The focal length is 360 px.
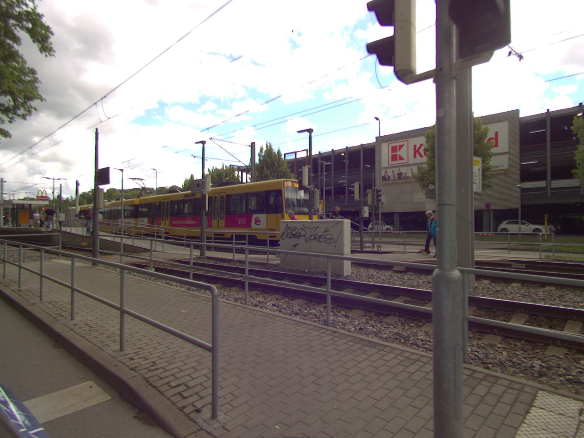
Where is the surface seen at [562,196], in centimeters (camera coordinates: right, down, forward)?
(2370, -189, 3167)

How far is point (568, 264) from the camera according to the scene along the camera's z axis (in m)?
11.3

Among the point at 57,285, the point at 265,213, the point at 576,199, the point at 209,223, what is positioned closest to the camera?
the point at 57,285

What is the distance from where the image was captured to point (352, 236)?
370 inches

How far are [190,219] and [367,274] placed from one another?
17.1m

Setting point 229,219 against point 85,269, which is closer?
point 85,269

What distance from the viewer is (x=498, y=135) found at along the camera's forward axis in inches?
1375

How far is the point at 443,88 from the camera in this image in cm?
208

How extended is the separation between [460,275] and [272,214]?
10.6m

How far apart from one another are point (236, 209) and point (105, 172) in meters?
11.0

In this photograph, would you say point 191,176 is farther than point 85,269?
Yes

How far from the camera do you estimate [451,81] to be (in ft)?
6.54

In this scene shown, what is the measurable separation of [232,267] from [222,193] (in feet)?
34.6

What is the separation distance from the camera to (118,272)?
33.1 feet

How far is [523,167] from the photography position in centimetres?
3598

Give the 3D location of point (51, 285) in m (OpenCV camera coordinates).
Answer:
(-5.12, 1.38, 7.81)

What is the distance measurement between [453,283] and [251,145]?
2165 centimetres

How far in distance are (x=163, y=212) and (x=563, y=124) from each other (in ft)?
124

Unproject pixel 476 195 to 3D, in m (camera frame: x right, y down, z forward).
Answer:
(3.92, -0.48, 7.69)

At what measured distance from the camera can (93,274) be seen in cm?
932

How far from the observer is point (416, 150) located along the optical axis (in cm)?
4074

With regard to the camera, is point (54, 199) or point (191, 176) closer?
point (54, 199)

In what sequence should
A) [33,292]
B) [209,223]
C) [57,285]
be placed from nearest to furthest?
[33,292]
[57,285]
[209,223]
